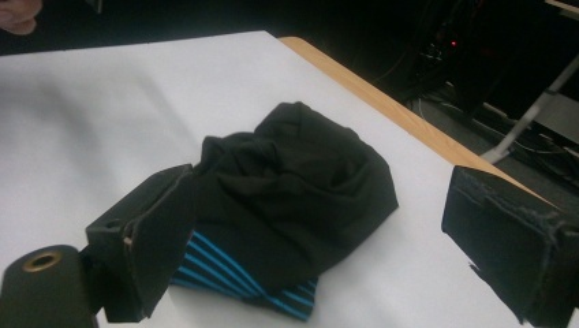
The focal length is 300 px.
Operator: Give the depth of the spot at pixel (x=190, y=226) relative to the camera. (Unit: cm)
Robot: 8.8 cm.
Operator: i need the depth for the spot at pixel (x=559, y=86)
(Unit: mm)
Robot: 1393 mm.
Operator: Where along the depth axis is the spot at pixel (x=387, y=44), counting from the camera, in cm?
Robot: 145.2 cm.
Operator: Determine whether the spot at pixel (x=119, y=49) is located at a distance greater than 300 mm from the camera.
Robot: Yes.
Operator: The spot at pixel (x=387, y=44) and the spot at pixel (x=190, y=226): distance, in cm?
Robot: 157.6 cm.
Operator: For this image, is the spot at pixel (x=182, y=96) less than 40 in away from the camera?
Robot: Yes.
